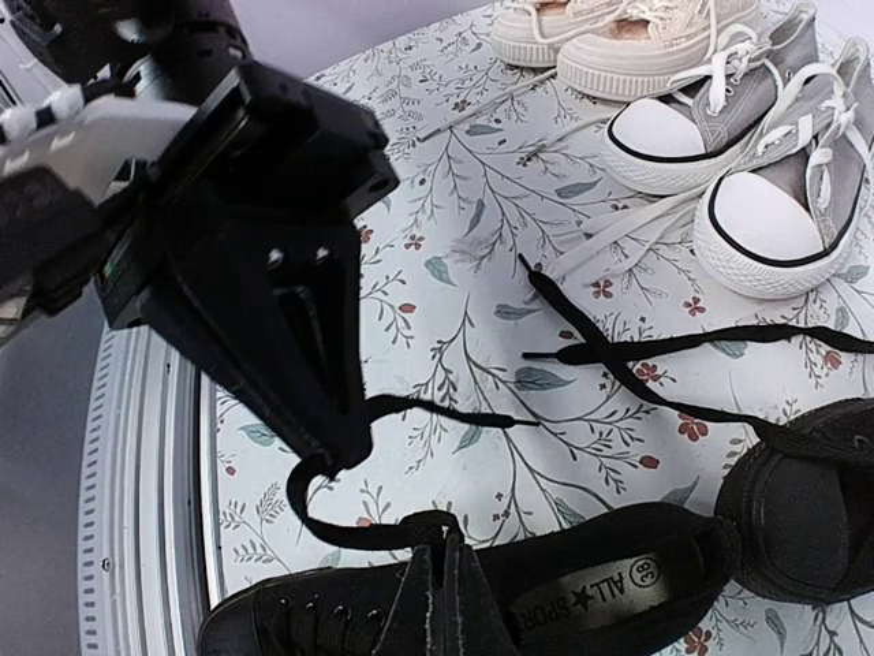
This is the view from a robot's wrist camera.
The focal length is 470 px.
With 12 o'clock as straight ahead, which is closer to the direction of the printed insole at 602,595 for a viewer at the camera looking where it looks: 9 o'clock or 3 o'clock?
3 o'clock
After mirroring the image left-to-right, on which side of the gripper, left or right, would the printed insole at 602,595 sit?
left
